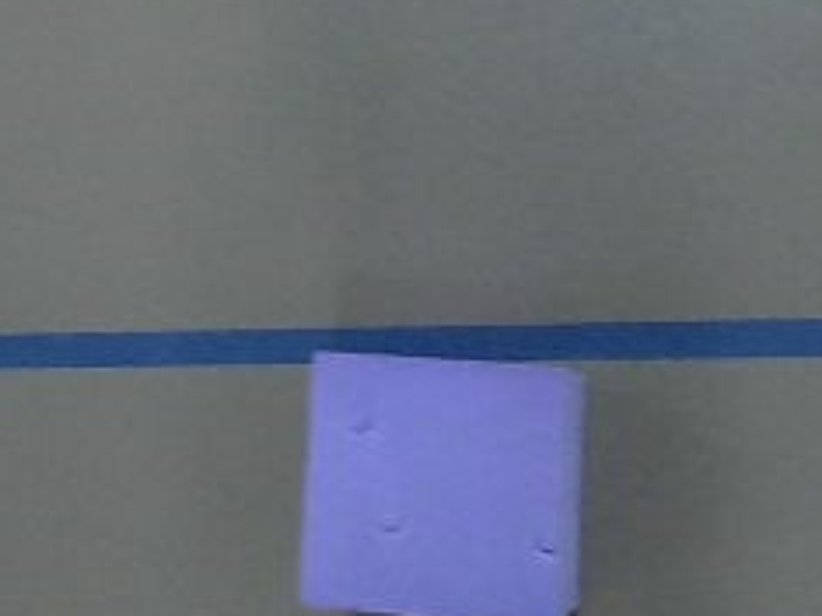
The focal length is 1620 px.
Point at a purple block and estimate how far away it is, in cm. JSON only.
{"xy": [438, 467], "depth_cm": 38.1}
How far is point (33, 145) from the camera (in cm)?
47.2
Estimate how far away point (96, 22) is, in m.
0.474
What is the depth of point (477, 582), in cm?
37.9
